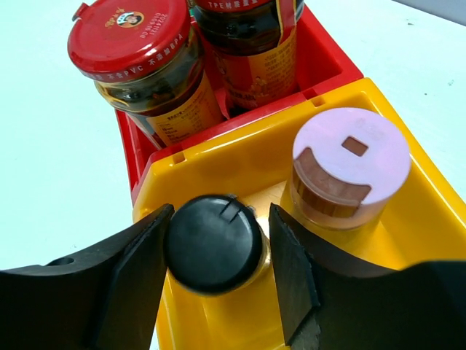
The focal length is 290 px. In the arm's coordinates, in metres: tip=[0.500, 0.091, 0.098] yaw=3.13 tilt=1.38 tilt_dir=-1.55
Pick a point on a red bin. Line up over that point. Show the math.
Red bin: pixel (328, 58)
Spot straight below the gripper: (221, 211)
Offset right in the image ≈ 0.069 m
Offset up in the image ≈ 0.103 m
Image right, in the arm's axes = (cos(yaw), sin(yaw)) = (cos(3.13), sin(3.13)) = (-1.000, 0.012)
Image up, in the arm's axes = (-sin(yaw), cos(yaw)) = (-0.012, -1.000)
Move = offset right * image right + offset up * image up = 0.069 * (-1.000, 0.012) + 0.103 * (-0.012, -1.000) = (-0.070, -0.102) m
Target = tip + move = (0.500, 0.091) + (-0.070, -0.102) = (0.430, -0.011) m
Distance to move = sqrt((-0.070)^2 + (-0.102)^2) = 0.124 m
Already lined up (within 0.02 m)? 0.124 >= 0.02, so no
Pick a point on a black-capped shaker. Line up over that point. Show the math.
Black-capped shaker: pixel (213, 244)
Spot straight below the gripper: (221, 211)
Offset right in the image ≈ 0.004 m
Offset up in the image ≈ -0.025 m
Image right, in the arm's axes = (cos(yaw), sin(yaw)) = (cos(3.13), sin(3.13)) = (-1.000, 0.012)
Image up, in the arm's axes = (-sin(yaw), cos(yaw)) = (-0.012, -1.000)
Move = offset right * image right + offset up * image up = 0.004 * (-1.000, 0.012) + (-0.025) * (-0.012, -1.000) = (-0.004, 0.025) m
Target = tip + move = (0.500, 0.091) + (-0.004, 0.025) = (0.496, 0.116) m
Distance to move = sqrt((-0.004)^2 + 0.025^2) = 0.025 m
Already lined up (within 0.02 m)? 0.025 >= 0.02, so no
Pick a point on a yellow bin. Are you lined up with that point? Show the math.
Yellow bin: pixel (240, 142)
Spot straight below the gripper: (221, 211)
Offset right in the image ≈ 0.011 m
Offset up in the image ≈ 0.042 m
Image right, in the arm's axes = (cos(yaw), sin(yaw)) = (cos(3.13), sin(3.13)) = (-1.000, 0.012)
Image up, in the arm's axes = (-sin(yaw), cos(yaw)) = (-0.012, -1.000)
Move = offset right * image right + offset up * image up = 0.011 * (-1.000, 0.012) + 0.042 * (-0.012, -1.000) = (-0.012, -0.042) m
Target = tip + move = (0.500, 0.091) + (-0.012, -0.042) = (0.488, 0.049) m
Distance to move = sqrt((-0.012)^2 + (-0.042)^2) = 0.044 m
Lined up (within 0.02 m)? 0.044 >= 0.02, so no
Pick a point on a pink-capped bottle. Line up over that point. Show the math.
Pink-capped bottle: pixel (350, 157)
Spot straight below the gripper: (221, 211)
Offset right in the image ≈ 0.060 m
Offset up in the image ≈ 0.007 m
Image right, in the arm's axes = (cos(yaw), sin(yaw)) = (cos(3.13), sin(3.13)) = (-1.000, 0.012)
Image up, in the arm's axes = (-sin(yaw), cos(yaw)) = (-0.012, -1.000)
Move = offset right * image right + offset up * image up = 0.060 * (-1.000, 0.012) + 0.007 * (-0.012, -1.000) = (-0.060, -0.006) m
Target = tip + move = (0.500, 0.091) + (-0.060, -0.006) = (0.440, 0.085) m
Distance to move = sqrt((-0.060)^2 + (-0.006)^2) = 0.060 m
Already lined up (within 0.02 m)? 0.060 >= 0.02, so no
